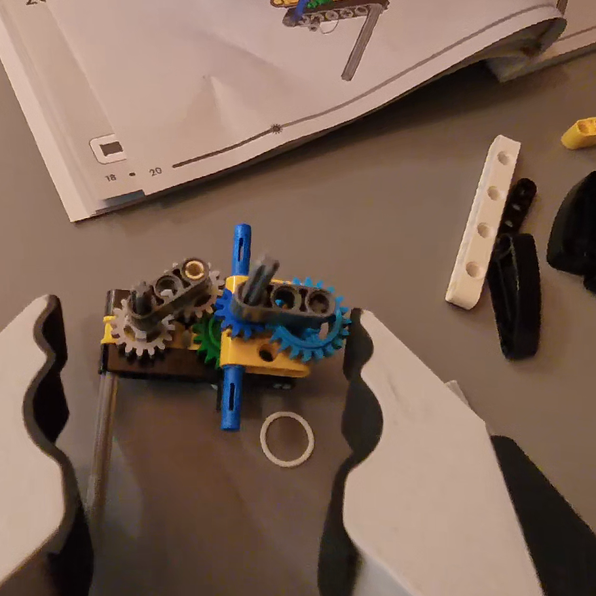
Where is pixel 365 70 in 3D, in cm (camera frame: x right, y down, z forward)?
(2.1, -7.7, 19.9)

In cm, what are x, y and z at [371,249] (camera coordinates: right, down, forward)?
(2.3, -1.5, 18.9)

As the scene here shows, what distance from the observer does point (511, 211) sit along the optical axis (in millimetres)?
205

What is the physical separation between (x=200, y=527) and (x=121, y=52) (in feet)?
0.534

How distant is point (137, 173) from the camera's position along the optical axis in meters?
0.170

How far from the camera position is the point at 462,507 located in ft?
0.255

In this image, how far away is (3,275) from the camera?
6.00 inches

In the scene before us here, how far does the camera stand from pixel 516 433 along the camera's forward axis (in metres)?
0.176

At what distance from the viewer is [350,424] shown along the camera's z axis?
0.360ft

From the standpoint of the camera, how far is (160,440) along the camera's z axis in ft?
0.477

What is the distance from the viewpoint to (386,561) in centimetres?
6.8

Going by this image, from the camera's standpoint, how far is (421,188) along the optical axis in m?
0.204

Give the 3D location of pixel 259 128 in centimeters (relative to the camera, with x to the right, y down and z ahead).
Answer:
(-1.5, -5.6, 18.7)
